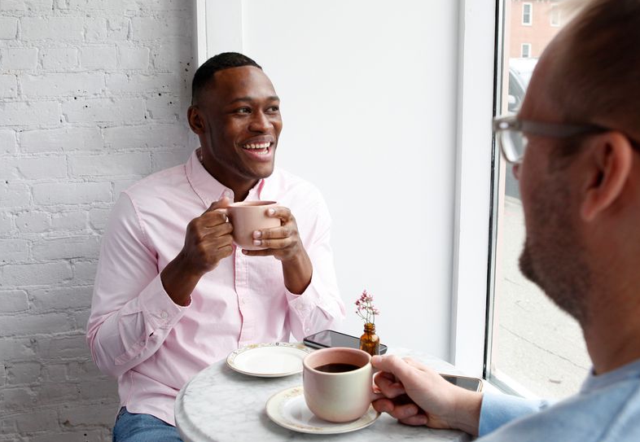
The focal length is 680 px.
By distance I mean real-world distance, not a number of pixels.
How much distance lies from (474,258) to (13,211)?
157 cm

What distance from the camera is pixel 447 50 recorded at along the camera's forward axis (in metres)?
2.35

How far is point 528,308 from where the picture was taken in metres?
2.33

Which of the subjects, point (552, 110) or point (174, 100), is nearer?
point (552, 110)

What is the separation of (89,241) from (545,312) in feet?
4.90

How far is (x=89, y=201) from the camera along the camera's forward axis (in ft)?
7.01

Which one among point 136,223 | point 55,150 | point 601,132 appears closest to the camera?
point 601,132

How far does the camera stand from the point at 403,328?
2.45 meters

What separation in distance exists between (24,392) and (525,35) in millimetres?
2043

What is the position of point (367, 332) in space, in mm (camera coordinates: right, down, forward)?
(97, 227, 1389)

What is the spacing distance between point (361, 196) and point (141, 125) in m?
0.77

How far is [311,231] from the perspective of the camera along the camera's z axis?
6.39 feet

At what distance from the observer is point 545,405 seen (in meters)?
1.10

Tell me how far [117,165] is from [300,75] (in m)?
0.66

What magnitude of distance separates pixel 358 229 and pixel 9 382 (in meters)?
1.26

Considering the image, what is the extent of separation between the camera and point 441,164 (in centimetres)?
240

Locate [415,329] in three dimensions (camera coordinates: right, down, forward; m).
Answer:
(0.34, 0.39, 2.47)

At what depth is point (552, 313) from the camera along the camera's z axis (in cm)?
218

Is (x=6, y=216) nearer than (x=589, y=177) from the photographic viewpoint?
No

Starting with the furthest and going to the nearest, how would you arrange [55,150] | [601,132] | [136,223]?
[55,150], [136,223], [601,132]

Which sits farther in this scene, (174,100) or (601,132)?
(174,100)

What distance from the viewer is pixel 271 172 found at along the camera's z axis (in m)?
1.88

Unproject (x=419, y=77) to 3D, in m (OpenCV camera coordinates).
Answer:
(0.34, -0.50, 2.34)
